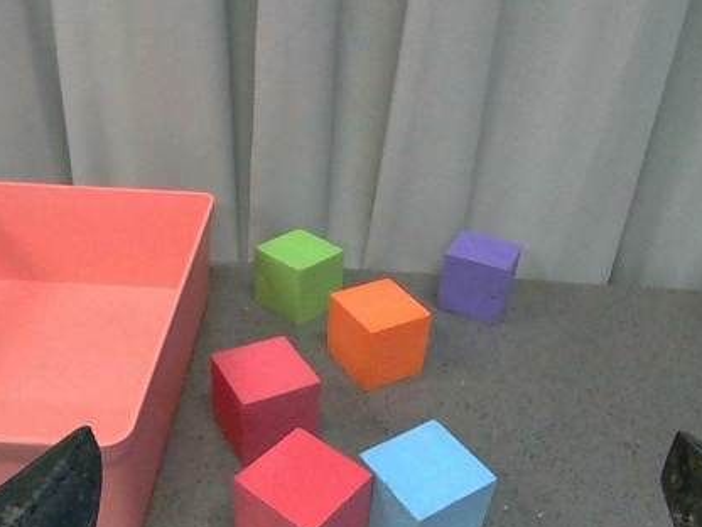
Determine the axial distance between the fingertips and the block at (302, 499). I need it in centimeters.
20.5
My camera shows the block at (302, 499); should I move up or down in this frame to point straight at it?
down
hmm, the block at (302, 499)... left of my hand or right?
left
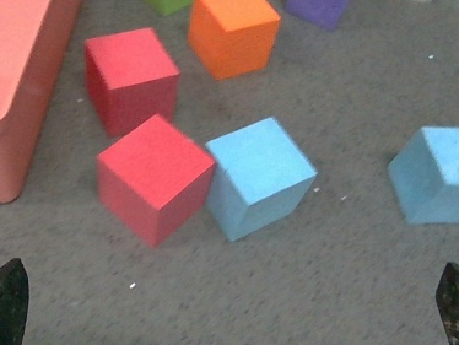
Determine the axial distance between the fingertips and the block at (449, 176). I need it in centimeters.
24.3
hmm, the block at (449, 176)... left of my hand or right?
right
